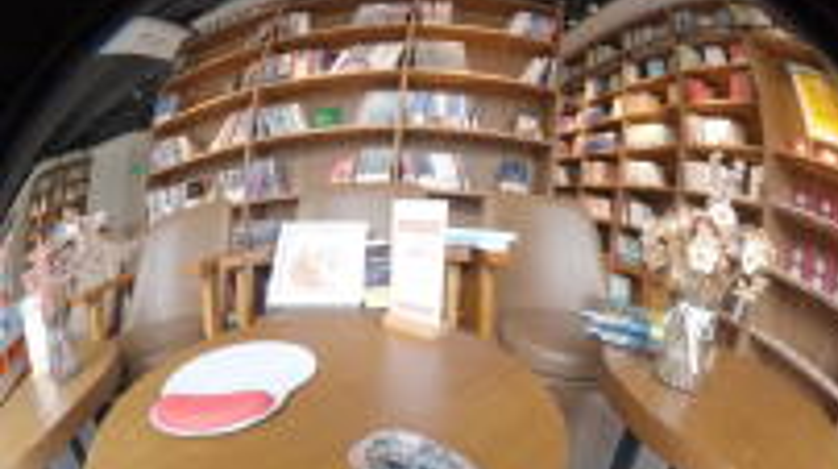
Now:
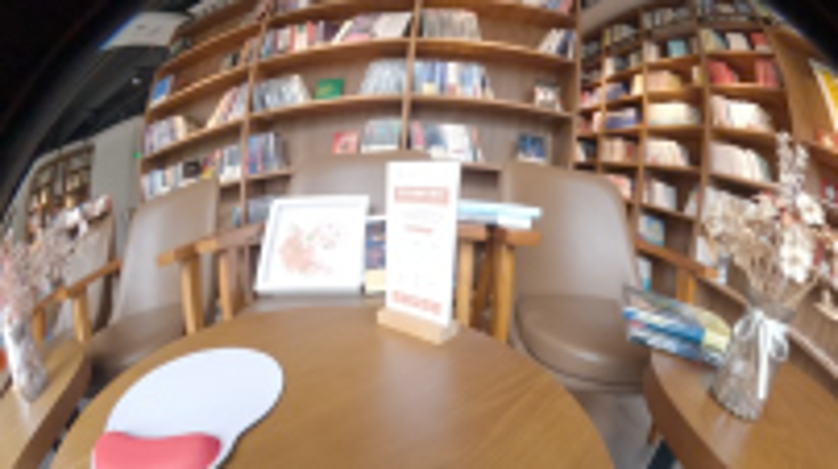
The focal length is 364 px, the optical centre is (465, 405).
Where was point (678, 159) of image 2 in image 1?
[654, 179]
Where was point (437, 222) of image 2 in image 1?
[430, 246]
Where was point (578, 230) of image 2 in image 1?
[552, 251]
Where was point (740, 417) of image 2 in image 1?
[677, 388]
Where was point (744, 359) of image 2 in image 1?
[676, 342]
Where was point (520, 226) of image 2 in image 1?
[499, 249]
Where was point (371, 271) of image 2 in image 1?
[370, 290]
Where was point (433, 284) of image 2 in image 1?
[427, 293]
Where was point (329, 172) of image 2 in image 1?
[332, 200]
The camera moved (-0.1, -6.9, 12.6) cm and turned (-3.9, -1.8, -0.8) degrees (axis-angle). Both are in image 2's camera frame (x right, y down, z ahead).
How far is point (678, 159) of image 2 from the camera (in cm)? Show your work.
Match in image 1: (654, 179)
Lens distortion: too large to triangulate
Depth ~ 184.0 cm
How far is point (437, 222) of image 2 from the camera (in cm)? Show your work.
Match in image 1: (430, 246)
Lens distortion: too large to triangulate
Depth ~ 37.6 cm
